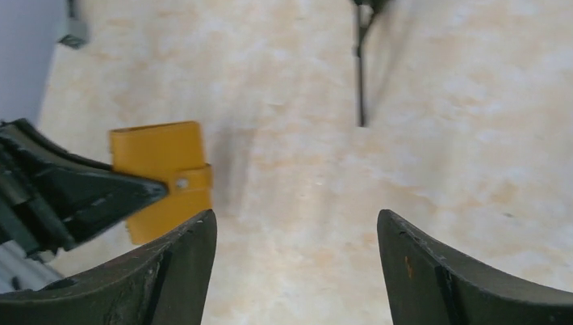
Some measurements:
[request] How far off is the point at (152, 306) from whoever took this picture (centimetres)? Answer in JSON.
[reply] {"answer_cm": 8.7}
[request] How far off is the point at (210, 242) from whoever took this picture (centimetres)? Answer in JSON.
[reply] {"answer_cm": 14.0}
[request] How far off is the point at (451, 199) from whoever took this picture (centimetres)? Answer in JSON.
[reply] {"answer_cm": 26.9}
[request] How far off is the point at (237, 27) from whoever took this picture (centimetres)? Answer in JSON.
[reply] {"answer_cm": 40.0}
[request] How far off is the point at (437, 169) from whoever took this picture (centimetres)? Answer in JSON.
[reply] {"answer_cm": 27.7}
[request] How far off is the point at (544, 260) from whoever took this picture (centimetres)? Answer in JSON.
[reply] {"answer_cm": 23.4}
